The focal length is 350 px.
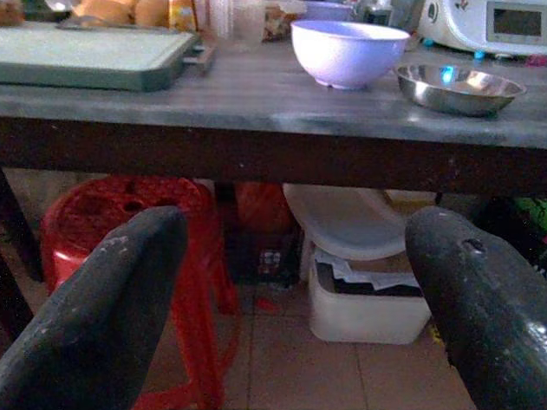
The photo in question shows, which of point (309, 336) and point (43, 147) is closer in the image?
point (43, 147)

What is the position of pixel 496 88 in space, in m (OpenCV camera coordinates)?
(0.264, -0.137, 0.409)

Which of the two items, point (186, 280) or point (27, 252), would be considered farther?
point (27, 252)

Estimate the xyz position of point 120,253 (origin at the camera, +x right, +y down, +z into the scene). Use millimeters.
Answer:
(-30, 10, 69)

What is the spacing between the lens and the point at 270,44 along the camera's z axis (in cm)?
61.5

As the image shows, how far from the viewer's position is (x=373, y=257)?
2.569 ft

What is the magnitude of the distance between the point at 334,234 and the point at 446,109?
48.5cm

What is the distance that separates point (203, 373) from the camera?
2.096 feet

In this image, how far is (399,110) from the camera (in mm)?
371

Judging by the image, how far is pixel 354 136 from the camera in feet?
1.11

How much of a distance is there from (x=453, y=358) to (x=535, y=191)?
0.40 metres

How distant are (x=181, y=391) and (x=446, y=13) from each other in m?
0.88

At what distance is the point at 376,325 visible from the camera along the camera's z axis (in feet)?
2.74

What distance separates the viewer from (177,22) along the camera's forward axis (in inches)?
22.83

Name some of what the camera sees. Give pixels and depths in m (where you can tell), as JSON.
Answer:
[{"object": "lilac bowl", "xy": [347, 53], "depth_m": 0.364}, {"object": "shallow metal dish", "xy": [460, 86]}]

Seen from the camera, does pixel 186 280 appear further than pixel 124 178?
No

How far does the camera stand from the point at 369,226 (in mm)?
845

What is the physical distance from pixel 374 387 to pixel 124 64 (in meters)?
0.82
